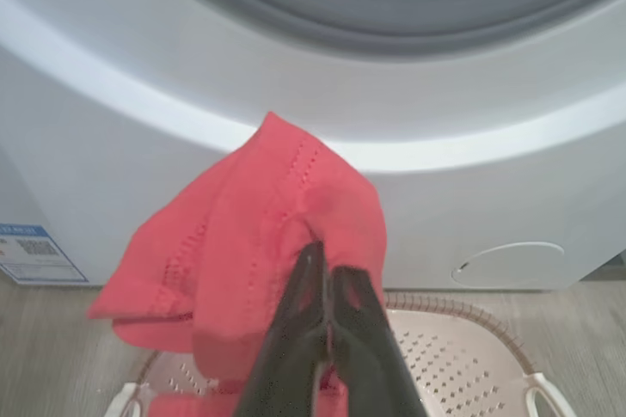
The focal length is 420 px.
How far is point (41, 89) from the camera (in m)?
0.219
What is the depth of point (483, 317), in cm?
33.0
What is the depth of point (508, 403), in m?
0.331
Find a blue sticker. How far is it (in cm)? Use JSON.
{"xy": [21, 250], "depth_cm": 36.3}
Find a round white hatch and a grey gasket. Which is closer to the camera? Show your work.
Round white hatch: at (506, 263), depth ≈ 43.0 cm
Grey gasket: at (414, 0), depth ≈ 22.4 cm
Comparison: 22.4 < 43.0
Closer to the camera: grey gasket
